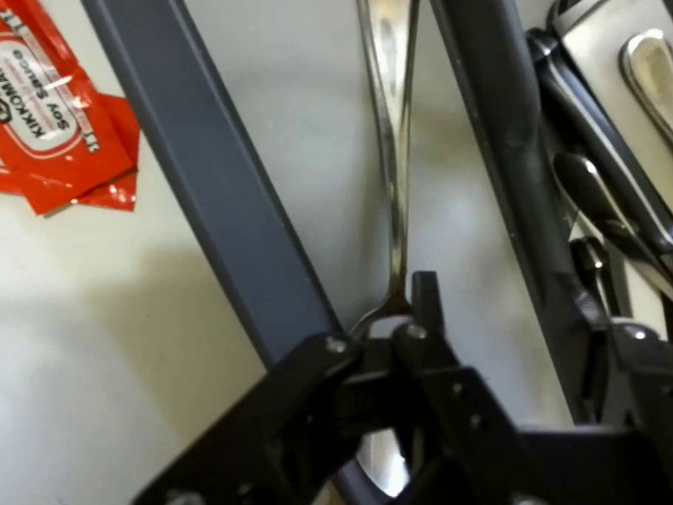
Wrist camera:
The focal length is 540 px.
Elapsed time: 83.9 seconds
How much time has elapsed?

83.9 seconds

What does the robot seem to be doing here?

It seems to be picking up or placing a piece of metal cutlery in a drawer or organizer.

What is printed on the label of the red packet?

The label has the words "Kikkoman Soy Sauce" printed in dark letters on a white background.

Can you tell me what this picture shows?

A black gripper reaches over a shiny metal utensil in a compartment with dark dividers, with red soy sauce packets on the left and more cutlery on the right.

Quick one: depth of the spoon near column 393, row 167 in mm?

212 mm

